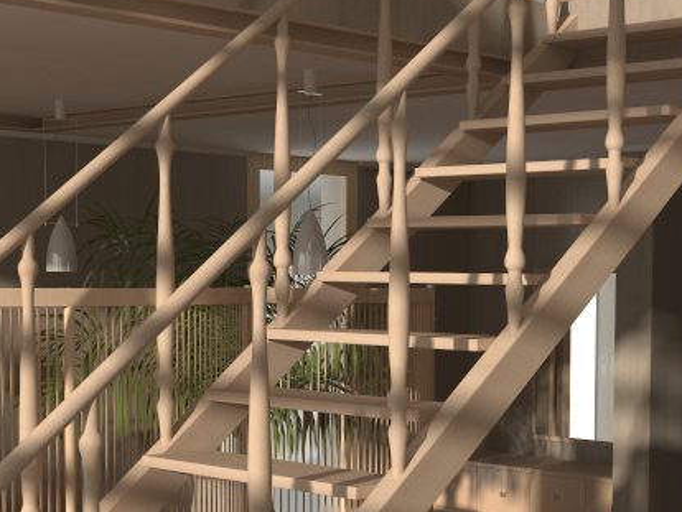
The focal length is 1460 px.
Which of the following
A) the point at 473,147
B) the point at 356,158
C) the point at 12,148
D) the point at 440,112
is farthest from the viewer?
the point at 356,158

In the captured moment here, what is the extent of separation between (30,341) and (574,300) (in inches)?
55.9

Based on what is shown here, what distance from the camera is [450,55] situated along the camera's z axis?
520 cm

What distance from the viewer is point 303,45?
4687mm

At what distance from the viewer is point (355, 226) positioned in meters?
9.55

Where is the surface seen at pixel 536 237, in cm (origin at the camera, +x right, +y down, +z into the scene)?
(132, -13, 984)

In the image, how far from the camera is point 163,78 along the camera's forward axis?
6.21 m

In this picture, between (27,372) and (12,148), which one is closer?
(27,372)

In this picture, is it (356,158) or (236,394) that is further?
(356,158)

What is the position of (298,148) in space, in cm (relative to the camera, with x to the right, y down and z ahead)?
(-23, -62, 866)

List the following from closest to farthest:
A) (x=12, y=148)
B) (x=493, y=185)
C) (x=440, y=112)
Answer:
(x=440, y=112), (x=12, y=148), (x=493, y=185)

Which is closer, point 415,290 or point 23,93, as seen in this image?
point 415,290

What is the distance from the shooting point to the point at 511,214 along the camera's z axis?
12.4 feet

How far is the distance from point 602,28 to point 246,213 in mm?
4225

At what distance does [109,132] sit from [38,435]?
5171mm

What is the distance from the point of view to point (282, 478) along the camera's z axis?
3.66 metres

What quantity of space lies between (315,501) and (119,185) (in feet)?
7.91

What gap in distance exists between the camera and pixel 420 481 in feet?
11.5

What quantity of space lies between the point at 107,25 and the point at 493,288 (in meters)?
5.59

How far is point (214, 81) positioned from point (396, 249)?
295cm

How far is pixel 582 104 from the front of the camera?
19.9 ft

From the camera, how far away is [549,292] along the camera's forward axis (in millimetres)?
3856

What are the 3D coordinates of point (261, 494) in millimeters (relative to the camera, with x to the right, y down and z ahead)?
(-173, 518, 3192)
